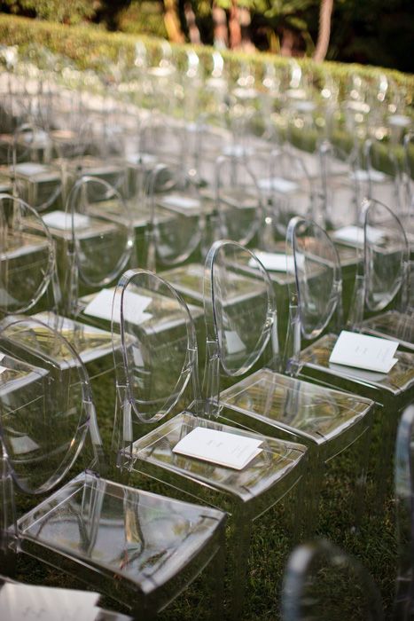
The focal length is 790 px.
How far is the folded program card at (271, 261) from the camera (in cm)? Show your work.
Edges: (249, 259), (294, 265)
True size ≈ 22.3 cm
Size in pixels = √((294 − 249)² + (265 − 259)²) = 45 px
Distance from the camera = focal length × true size / size in pixels = 790 × 22.3 / 45 = 391.5 cm
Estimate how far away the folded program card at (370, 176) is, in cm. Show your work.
Edges: (351, 174), (385, 176)
True size ≈ 24.5 cm
Size in pixels = √((385 − 351)² + (176 − 174)²) = 34 px
Distance from the camera = focal length × true size / size in pixels = 790 × 24.5 / 34 = 569.3 cm
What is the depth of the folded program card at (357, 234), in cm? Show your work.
Edges: (332, 234), (385, 236)
True size ≈ 30.5 cm
Size in pixels = √((385 − 332)² + (236 − 234)²) = 53 px
Distance from the camera = focal length × true size / size in pixels = 790 × 30.5 / 53 = 454.6 cm
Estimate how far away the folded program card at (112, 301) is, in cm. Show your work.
Edges: (84, 309), (152, 315)
True size ≈ 23.8 cm
Size in pixels = √((152 − 84)² + (315 − 309)²) = 68 px
Distance from the camera = focal length × true size / size in pixels = 790 × 23.8 / 68 = 276.5 cm
